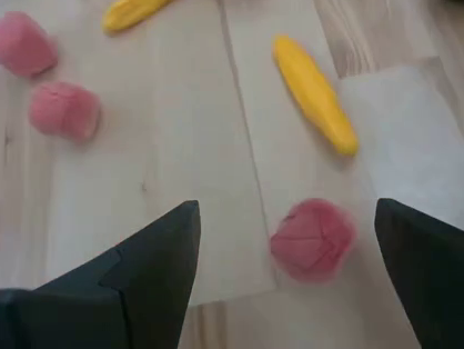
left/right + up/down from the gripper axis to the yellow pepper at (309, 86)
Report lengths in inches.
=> Right: 0.5 in, up: 1.1 in
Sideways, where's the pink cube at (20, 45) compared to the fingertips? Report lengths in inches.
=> Left: 4.9 in
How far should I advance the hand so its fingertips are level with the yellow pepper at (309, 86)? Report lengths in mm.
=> 55 mm
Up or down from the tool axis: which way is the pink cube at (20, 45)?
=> Up
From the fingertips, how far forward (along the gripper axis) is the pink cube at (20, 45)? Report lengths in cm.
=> 8.6 cm
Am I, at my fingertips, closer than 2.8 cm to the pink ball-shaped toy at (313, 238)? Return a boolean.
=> True
